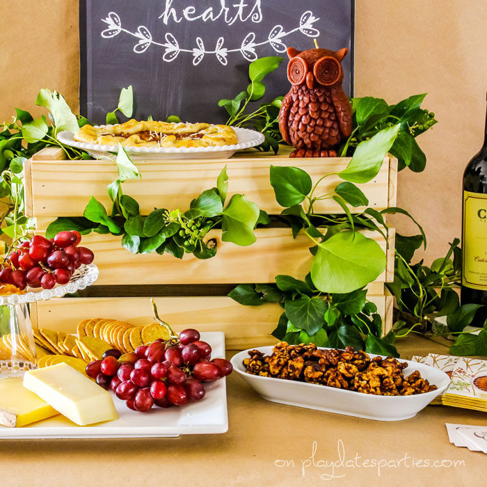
What does the pie measure lengthwise?
Answer: 21 centimetres or so.
How long is the red grape bunch at (160, 371), measured along its longest visible side?
Answer: close to 16 centimetres
Can you estimate how long the white oval serving dish at (345, 396) is?
Answer: Around 23 centimetres, longest side.
